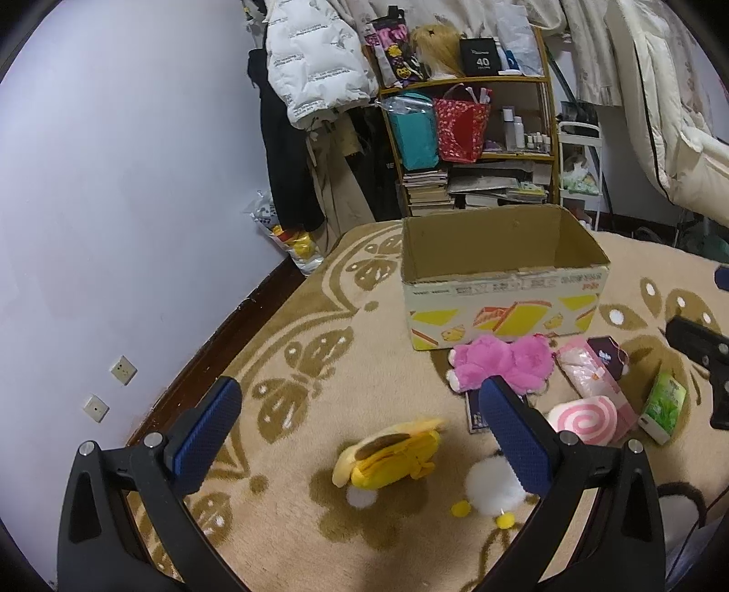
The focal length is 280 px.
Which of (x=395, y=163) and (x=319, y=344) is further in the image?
(x=395, y=163)

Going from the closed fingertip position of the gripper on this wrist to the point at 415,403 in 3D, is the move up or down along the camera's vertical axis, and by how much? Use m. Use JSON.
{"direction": "down", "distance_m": 0.082}

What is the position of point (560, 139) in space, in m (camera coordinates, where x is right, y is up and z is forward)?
(0.745, 0.585, 0.720)

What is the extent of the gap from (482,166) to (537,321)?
0.957 m

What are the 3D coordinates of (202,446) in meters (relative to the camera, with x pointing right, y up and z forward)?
(-0.049, -0.046, 0.068)

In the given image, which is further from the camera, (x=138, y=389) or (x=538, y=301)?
(x=138, y=389)

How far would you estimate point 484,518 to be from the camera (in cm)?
17.5

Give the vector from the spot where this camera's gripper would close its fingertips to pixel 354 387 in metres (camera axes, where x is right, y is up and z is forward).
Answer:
(-0.007, -0.074, 0.195)

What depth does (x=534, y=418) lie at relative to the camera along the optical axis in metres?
0.071

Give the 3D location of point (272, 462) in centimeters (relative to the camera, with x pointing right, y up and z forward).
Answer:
(-10.0, -18.8, 26.8)

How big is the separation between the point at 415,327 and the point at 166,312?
101.2 centimetres

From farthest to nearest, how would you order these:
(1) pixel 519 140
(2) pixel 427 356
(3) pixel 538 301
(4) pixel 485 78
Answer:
1. (1) pixel 519 140
2. (4) pixel 485 78
3. (2) pixel 427 356
4. (3) pixel 538 301

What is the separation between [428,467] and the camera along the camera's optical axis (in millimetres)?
209

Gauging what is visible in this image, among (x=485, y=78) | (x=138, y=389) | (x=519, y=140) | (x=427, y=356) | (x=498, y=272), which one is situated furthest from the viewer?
(x=519, y=140)

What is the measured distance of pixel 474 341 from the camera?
0.928 feet

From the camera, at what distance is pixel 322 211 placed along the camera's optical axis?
1.171 metres

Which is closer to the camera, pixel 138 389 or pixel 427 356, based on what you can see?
pixel 427 356

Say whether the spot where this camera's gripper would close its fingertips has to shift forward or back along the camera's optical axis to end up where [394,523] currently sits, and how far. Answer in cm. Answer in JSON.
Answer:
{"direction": "forward", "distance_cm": 6.2}

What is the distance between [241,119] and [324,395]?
126.5cm

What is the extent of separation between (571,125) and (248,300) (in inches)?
61.93

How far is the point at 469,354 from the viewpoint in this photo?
0.278m

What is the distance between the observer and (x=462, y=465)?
0.732ft

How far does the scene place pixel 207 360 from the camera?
41.79 inches

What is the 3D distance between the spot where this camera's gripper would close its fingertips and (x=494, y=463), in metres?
0.178

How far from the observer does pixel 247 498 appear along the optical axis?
23.3 centimetres

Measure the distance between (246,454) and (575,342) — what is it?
16.58 inches

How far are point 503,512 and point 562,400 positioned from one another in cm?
13.9
